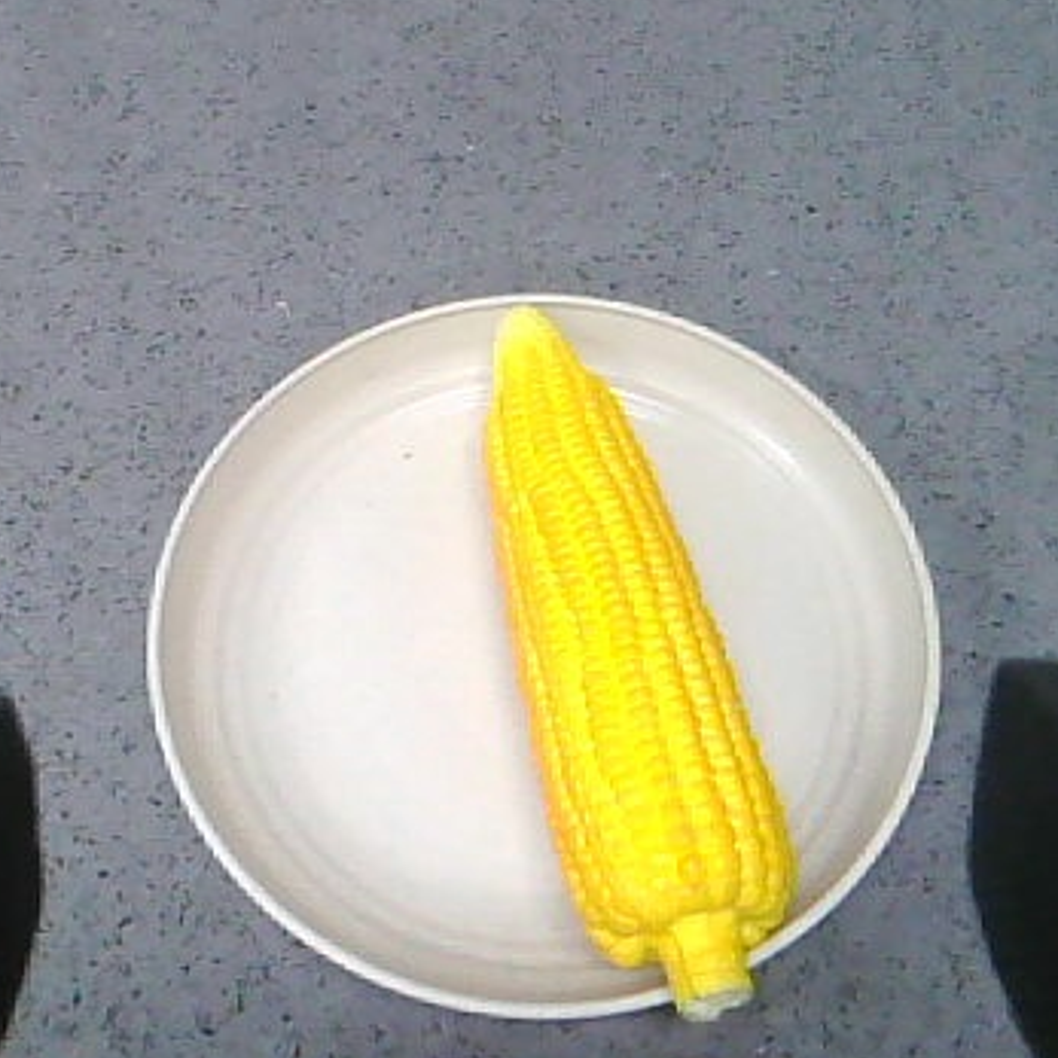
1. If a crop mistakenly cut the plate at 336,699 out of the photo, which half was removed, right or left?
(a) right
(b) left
(b)
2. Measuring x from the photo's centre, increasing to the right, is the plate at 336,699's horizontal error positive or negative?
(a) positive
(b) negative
(b)
